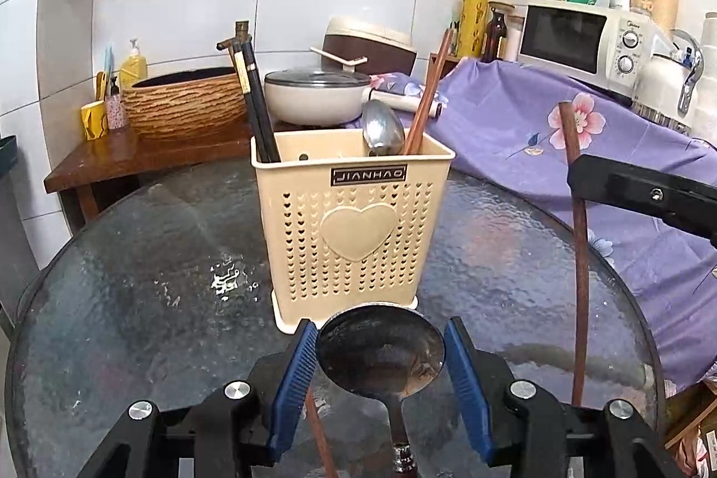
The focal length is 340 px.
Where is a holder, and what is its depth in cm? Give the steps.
Location: (353, 230)
Endpoints: (264, 235), (438, 210)
Span in pixels = √((438 − 264)² + (235 − 210)²) = 176 px
True span ≈ 13.1 cm
Depth = focal length × true span ÷ span in pixels = 340 × 13.1 ÷ 176 = 25.3 cm
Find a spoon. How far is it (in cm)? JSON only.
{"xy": [381, 352], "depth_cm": 11.8}
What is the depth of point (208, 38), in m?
0.887
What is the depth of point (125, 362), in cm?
22.3
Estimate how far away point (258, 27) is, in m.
0.945
